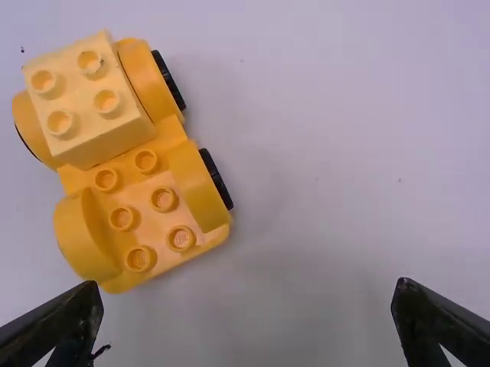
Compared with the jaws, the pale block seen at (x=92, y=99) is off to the left.
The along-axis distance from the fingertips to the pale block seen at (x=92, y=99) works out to 2.8cm.
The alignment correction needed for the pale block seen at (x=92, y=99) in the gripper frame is 5.0cm left and 5.6cm up.
